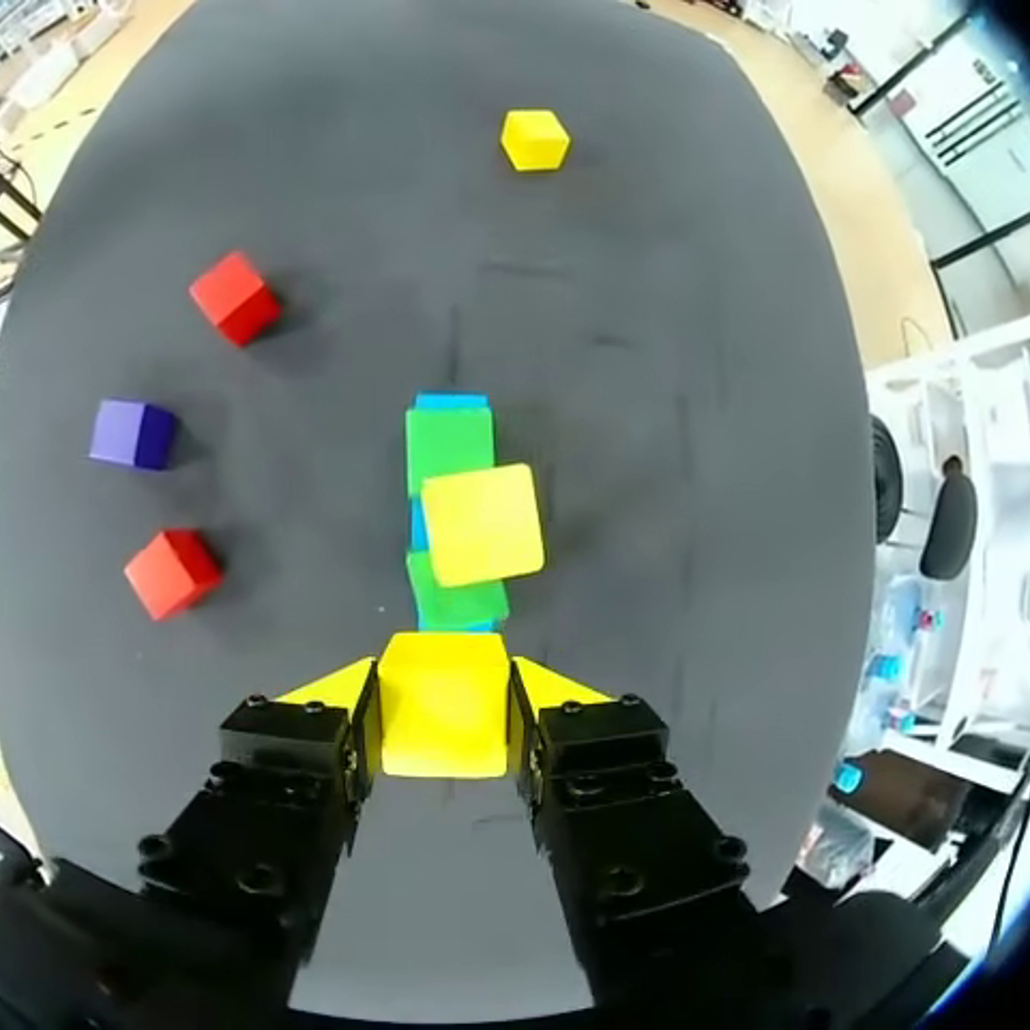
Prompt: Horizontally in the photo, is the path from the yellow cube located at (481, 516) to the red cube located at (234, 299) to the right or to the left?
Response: left

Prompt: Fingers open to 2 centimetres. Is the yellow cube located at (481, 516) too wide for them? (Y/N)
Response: Y.

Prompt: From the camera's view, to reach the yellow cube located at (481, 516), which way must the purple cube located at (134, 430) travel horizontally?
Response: right

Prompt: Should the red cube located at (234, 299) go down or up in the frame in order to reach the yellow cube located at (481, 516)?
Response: down

